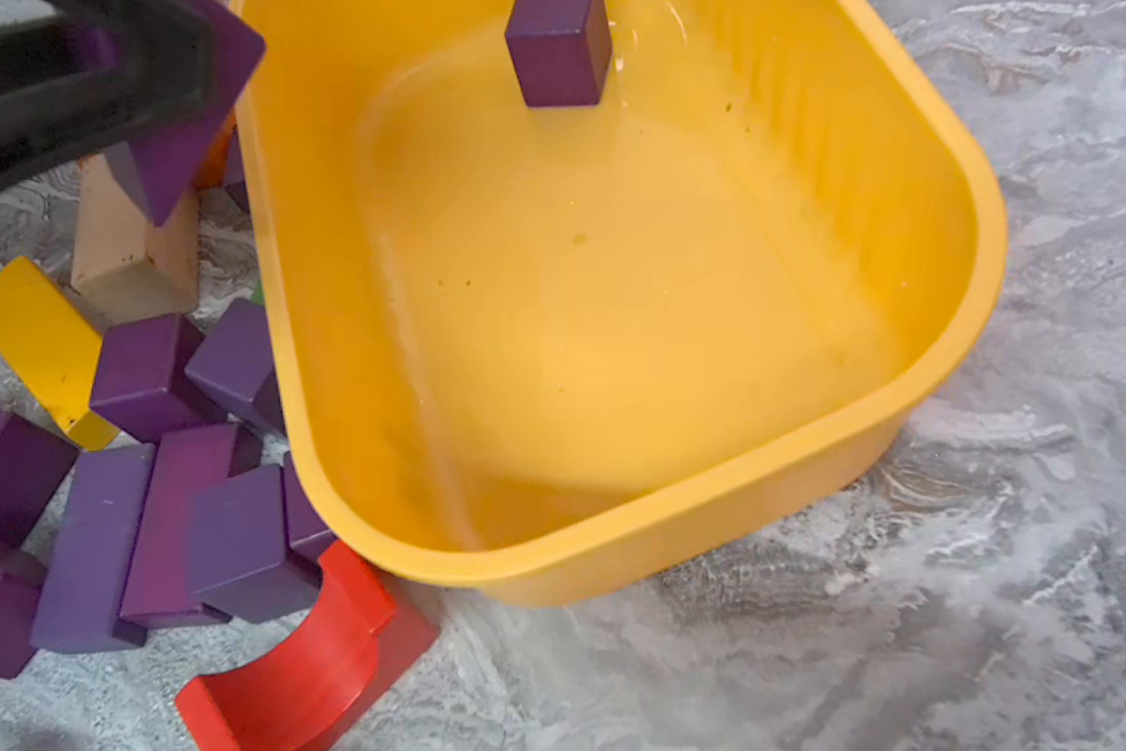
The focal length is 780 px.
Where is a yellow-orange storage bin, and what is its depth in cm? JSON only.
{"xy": [619, 323], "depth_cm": 24.6}
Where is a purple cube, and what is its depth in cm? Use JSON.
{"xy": [558, 20], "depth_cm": 26.5}
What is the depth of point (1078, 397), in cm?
20.8
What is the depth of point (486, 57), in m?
0.31
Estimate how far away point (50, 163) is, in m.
0.13
